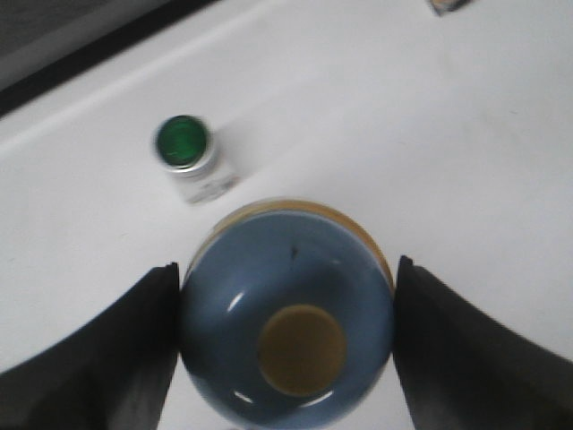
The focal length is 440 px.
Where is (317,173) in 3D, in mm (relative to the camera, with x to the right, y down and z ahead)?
(19, -14, 282)

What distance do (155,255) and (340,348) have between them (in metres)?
0.193

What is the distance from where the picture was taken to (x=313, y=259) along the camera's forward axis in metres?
0.098

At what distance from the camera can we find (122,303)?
0.308 ft

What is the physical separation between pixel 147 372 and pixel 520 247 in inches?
10.19

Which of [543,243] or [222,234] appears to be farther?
[543,243]

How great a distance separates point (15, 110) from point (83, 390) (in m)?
0.262

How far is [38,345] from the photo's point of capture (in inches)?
9.94

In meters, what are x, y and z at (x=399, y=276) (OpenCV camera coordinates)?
(0.028, 0.020, 0.110)

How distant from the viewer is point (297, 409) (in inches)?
3.83

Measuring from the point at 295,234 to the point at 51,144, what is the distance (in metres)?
0.231

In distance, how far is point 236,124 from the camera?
0.285 m

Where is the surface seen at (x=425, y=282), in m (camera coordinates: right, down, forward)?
(0.032, 0.020, 0.101)

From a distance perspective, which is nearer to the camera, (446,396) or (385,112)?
(446,396)

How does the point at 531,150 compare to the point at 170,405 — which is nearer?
the point at 170,405

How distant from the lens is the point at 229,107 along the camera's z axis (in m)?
0.286

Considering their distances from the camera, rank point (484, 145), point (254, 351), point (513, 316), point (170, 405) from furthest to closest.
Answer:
1. point (484, 145)
2. point (513, 316)
3. point (170, 405)
4. point (254, 351)

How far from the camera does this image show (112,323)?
0.085m

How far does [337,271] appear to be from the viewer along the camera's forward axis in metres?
0.099

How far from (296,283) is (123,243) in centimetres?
19.8

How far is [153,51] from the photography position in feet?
0.951

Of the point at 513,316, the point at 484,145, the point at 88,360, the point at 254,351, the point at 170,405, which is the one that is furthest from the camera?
the point at 484,145

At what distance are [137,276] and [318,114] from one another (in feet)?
0.499
